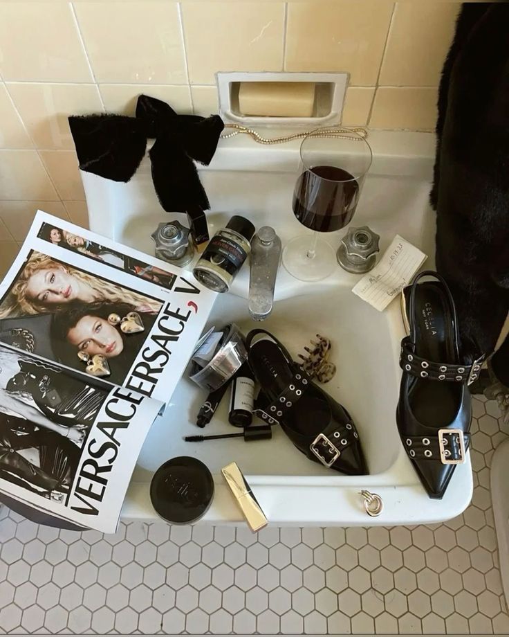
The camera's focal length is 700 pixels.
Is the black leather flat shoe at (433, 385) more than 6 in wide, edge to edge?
no

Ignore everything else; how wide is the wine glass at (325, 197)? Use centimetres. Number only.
7.6

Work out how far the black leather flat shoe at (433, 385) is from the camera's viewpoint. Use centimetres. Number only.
85.0

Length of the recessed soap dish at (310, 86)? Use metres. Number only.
0.148

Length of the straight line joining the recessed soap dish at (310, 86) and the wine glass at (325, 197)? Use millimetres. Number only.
135

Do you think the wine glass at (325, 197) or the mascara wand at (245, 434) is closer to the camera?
wine glass

